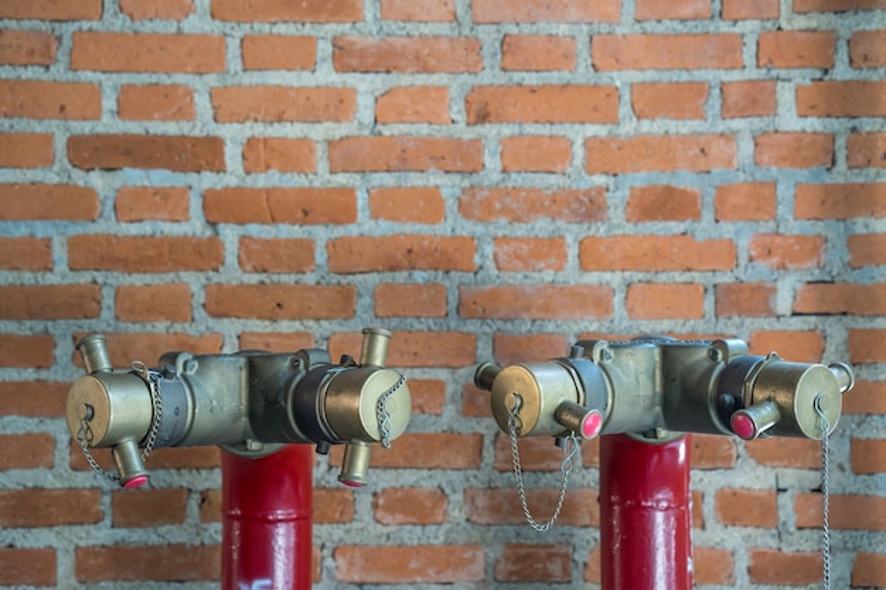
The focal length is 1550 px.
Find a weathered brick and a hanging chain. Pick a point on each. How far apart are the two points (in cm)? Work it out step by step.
Weathered brick: pixel (147, 153), depth ≈ 203.7 cm
Hanging chain: pixel (518, 470), depth ≈ 198.2 cm
Offset across the image ≈ 63.4 cm
Depth offset = 203.7 - 198.2 = 5.5 cm
Straight-line distance = √(offset across the image² + depth offset²) = √(63.4² + 5.5²) = 63.6 cm
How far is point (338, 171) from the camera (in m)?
2.05
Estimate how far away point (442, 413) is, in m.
2.05
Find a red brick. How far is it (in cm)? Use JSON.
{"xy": [656, 253], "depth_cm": 205.5}
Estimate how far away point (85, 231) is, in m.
2.03
